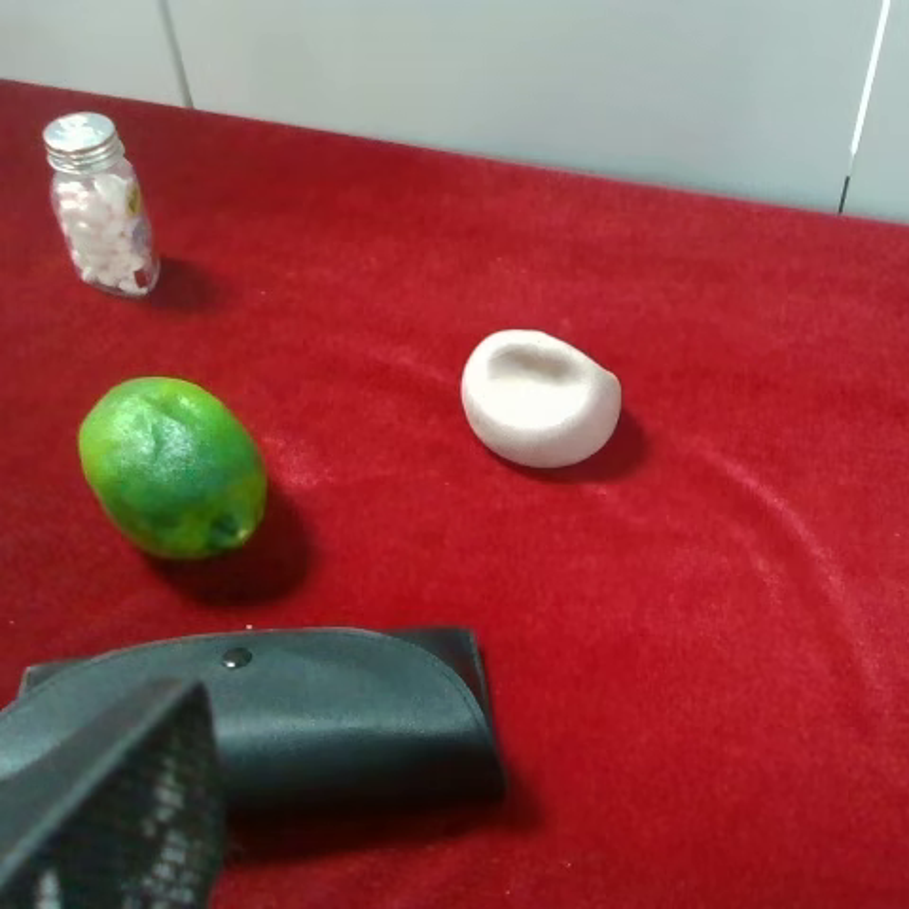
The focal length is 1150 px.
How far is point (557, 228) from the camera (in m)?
0.639
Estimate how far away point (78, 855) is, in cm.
9.0
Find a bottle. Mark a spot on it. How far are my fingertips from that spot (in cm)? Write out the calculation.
Where the fingertips would meet: pixel (634, 744), depth: about 12.0 cm
Bottle: pixel (95, 184), depth: about 53.8 cm
Ahead = object depth - fingertip depth = 53.8 - 12.0 = 41.8 cm
Right of the fingertips: about -24.0 cm
Down from the fingertips: about -15.6 cm
Distance = sqrt(ahead^2 + right^2 + down^2) = sqrt(41.8^2 + (-24.0)^2 + (-15.6)^2) = 50.7 cm
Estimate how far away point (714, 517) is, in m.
0.499
